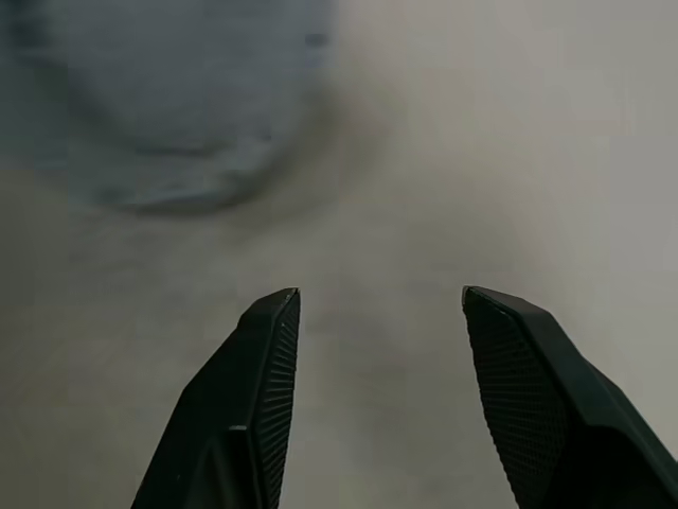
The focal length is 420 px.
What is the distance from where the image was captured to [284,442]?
7.6cm

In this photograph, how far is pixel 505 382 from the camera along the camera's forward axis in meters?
0.077

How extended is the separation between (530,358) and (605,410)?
0.040 ft

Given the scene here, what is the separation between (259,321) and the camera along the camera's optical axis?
0.077 m

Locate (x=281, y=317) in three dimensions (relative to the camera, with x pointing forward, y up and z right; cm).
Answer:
(8.0, -1.1, -1.0)

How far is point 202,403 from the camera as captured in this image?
0.202ft

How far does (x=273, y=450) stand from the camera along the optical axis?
2.67 inches

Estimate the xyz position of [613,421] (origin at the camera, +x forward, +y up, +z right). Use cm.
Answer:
(5.7, -2.3, 3.8)

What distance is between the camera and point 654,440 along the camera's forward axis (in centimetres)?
5.7

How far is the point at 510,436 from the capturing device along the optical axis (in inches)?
2.93

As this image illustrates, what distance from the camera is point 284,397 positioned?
7.6cm

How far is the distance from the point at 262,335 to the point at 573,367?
0.050 meters

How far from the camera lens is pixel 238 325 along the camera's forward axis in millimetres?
76

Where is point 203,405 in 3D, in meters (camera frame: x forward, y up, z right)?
(0.061, -0.022, -0.019)

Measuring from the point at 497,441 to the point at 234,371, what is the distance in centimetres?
5.2
